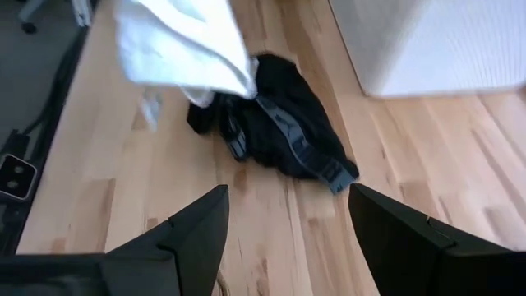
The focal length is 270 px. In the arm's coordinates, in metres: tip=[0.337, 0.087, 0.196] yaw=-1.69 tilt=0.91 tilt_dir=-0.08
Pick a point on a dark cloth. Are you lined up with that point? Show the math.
Dark cloth: at (240, 115)
Spot straight below the gripper: (286, 268)
Offset right in the picture ≈ -0.052 m
Offset up in the picture ≈ 0.165 m
Picture right, in the arm's axes = (cos(yaw), sin(yaw)) = (cos(-1.69), sin(-1.69)) = (-0.119, -0.993)
Picture up, in the arm's axes = (-sin(yaw), cos(yaw)) = (0.993, -0.119)
Move = offset right × picture right + offset up × picture up = -0.052 × (-0.119, -0.993) + 0.165 × (0.993, -0.119) = (0.170, 0.032) m
Goal = tip + move = (0.337, 0.087) + (0.170, 0.032) = (0.507, 0.119) m
Length of the move = √(0.170² + 0.032²) = 0.173 m
Lined up (within 0.02 m)? 0.173 ≥ 0.02, so no
